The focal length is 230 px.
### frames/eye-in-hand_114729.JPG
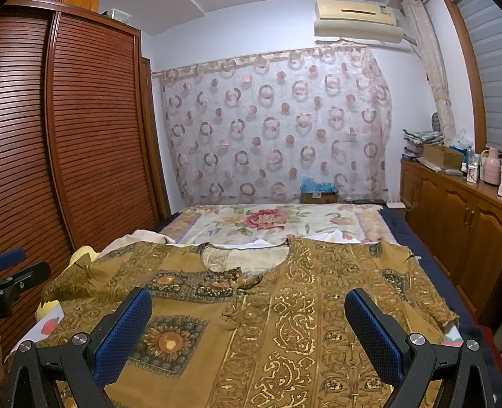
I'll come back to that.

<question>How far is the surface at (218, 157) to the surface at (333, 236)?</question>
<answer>1.7 m</answer>
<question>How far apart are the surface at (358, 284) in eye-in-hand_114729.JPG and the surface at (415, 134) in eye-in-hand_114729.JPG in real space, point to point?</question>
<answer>1.9 m</answer>
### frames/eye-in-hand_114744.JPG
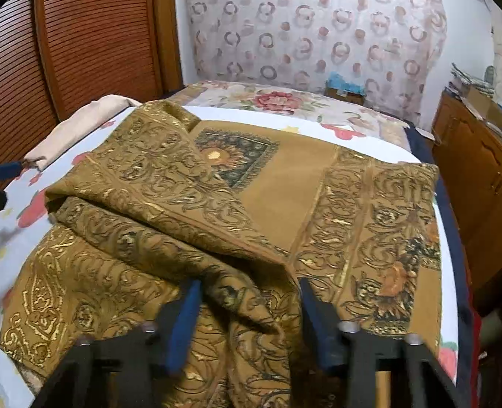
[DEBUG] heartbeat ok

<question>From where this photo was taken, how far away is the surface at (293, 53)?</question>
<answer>1.6 m</answer>
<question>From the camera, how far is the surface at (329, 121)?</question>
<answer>0.9 m</answer>
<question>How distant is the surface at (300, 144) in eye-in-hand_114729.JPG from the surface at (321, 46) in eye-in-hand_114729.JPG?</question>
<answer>1.0 m</answer>
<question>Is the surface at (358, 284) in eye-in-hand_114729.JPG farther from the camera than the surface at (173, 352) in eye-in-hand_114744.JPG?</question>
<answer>yes</answer>
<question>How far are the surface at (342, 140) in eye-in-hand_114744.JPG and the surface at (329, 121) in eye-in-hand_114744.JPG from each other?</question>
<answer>0.8 m</answer>
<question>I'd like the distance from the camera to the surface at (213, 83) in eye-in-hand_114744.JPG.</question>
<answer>1.3 m</answer>
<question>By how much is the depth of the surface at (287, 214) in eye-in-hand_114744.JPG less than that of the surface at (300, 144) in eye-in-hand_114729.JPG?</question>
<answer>1.9 m</answer>
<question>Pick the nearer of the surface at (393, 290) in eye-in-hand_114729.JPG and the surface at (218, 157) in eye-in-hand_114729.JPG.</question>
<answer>the surface at (393, 290) in eye-in-hand_114729.JPG</answer>
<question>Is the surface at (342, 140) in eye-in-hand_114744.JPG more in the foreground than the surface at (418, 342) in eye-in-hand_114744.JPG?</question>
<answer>no</answer>
